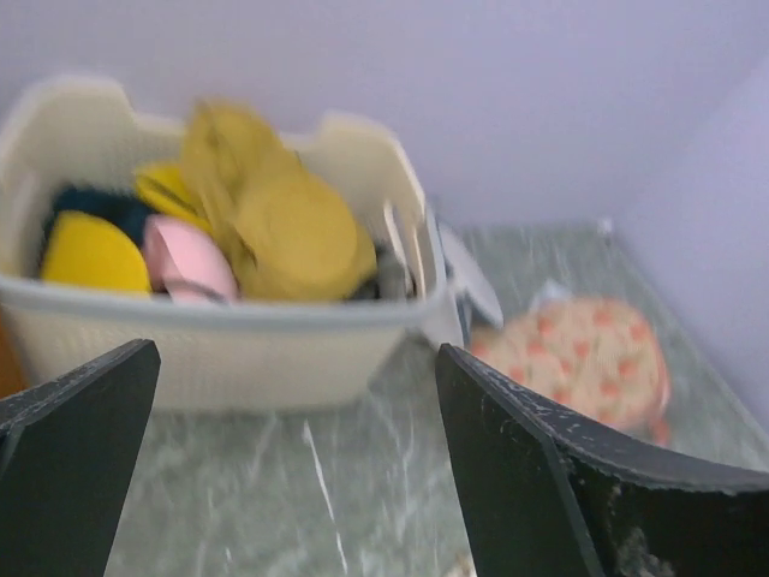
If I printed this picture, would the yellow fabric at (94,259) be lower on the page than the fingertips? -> no
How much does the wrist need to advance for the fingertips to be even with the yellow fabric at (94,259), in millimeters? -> 216
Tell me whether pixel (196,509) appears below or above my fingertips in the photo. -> below
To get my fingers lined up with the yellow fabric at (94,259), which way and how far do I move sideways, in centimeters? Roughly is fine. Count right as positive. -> -18
